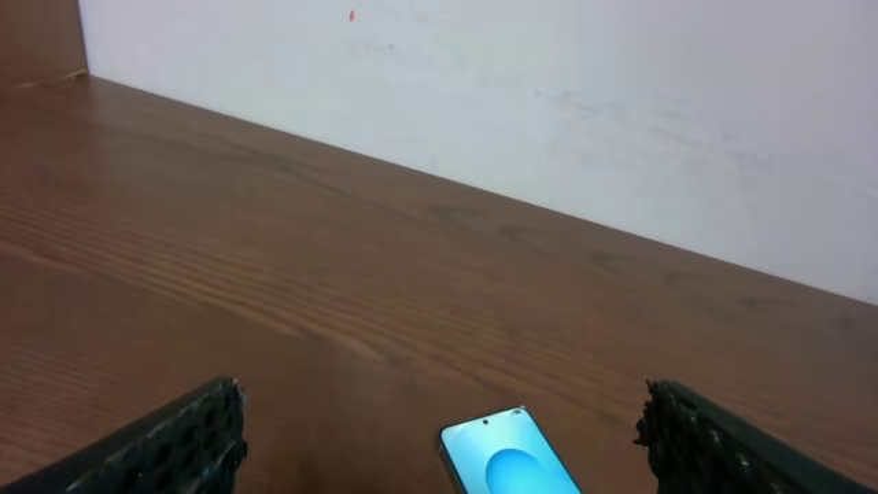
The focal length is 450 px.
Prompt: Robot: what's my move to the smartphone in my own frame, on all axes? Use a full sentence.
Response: To bring the fingertips to the smartphone, the gripper must move 3.5cm to the right, 15.7cm down and 11.2cm forward.

